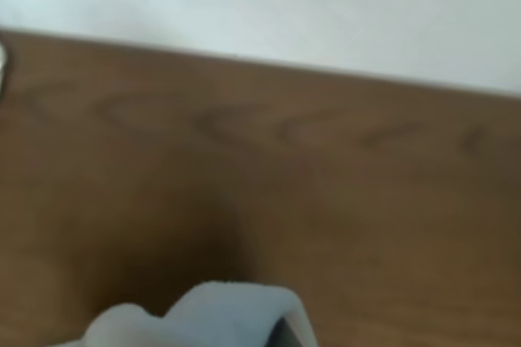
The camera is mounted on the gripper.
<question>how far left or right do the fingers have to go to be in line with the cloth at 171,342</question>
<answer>left 0.9 cm</answer>
